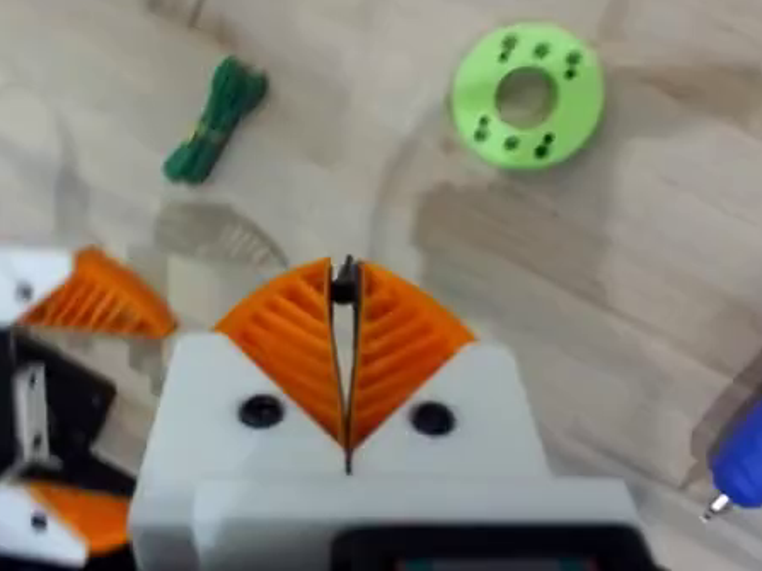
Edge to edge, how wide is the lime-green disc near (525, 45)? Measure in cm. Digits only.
8.9
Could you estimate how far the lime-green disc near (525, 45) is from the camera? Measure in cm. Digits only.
37.6
